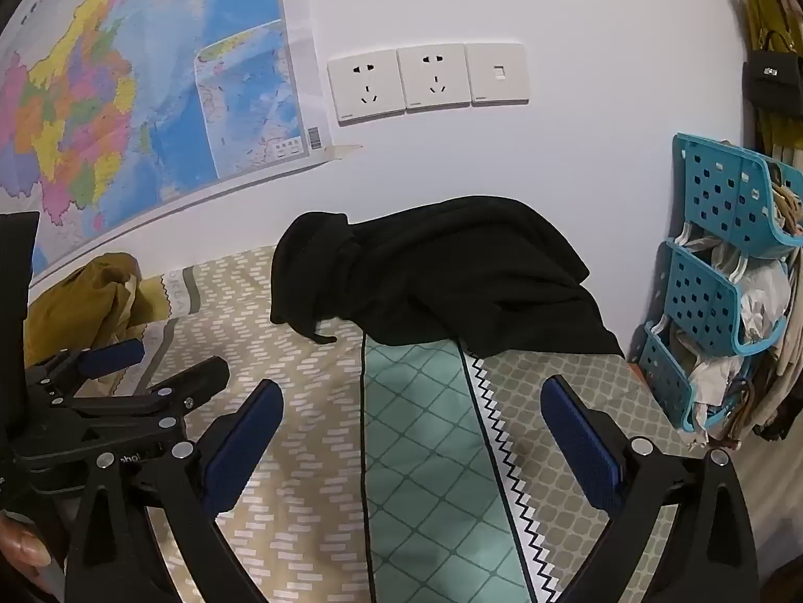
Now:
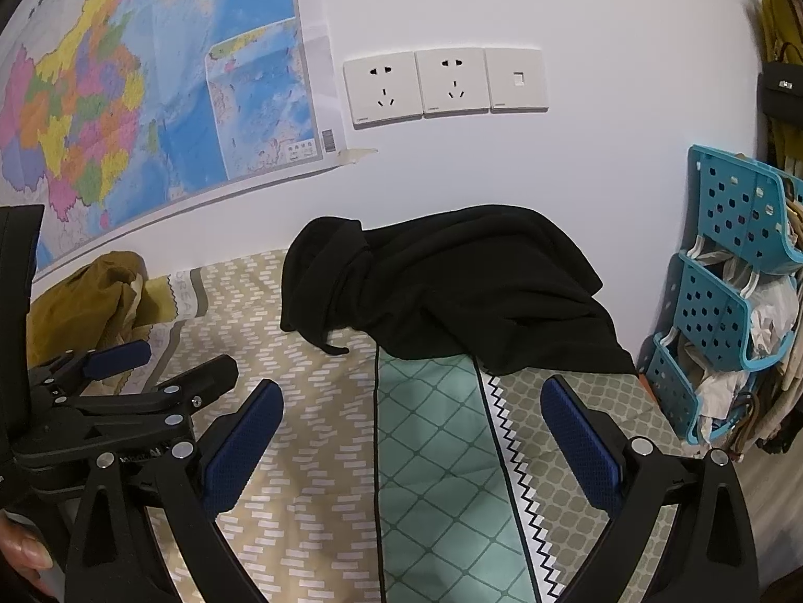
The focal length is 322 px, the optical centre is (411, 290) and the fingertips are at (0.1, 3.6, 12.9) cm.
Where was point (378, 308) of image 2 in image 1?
[366, 297]
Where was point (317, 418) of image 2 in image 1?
[306, 404]
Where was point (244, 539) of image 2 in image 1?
[235, 525]
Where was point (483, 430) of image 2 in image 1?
[467, 410]
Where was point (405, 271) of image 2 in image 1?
[391, 260]
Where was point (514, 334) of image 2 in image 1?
[500, 319]
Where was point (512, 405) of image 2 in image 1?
[496, 386]
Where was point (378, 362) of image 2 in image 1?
[365, 348]
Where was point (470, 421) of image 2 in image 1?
[455, 402]
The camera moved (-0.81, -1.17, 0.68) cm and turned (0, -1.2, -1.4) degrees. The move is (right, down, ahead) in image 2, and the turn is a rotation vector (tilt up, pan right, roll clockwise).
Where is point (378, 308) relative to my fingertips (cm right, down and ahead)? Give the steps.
Same point in image 1: (366, 297)
Lens distortion: small
With the camera's turn undone = (366, 297) rotated by (0, 1.2, 1.4) degrees = (373, 296)
Disparity in y = 296 - 308 = -12 px
Pixels from centre = 296 - 290 = 6 px
Depth = (focal length * move down - pixels from centre * move ahead) / disparity = (322 * (-1.17) - 6 * 0.68) / (-12) = (-376.74 - 4.08) / (-12) = -380.82 / (-12) = 31.7 cm
Right of the camera = (x - centre x) * depth / focal length = (378 - 411) * 31.7 / 322 = -3.2 cm
Down from the camera = (y - centre y) * depth / focal length = (308 - 290) * 31.7 / 322 = 1.8 cm
From the fingertips = (right, down, depth) - fingertips = (-3.2, 1.8, 31.7) - (0.1, 3.6, 12.9) = (-3.3, -1.8, 18.8) cm
Between the fingers? no
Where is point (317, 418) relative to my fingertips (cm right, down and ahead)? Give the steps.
Same point in image 1: (306, 404)
Lens distortion: too large to triangulate
Depth by eye ≈ 24.2 cm
Right of the camera ≈ -7.7 cm
Down from the camera ≈ 10.5 cm
From the fingertips = (right, down, depth) - fingertips = (-7.7, 10.5, 24.2) - (0.1, 3.6, 12.9) = (-7.8, 6.9, 11.3) cm
Between the fingers? no
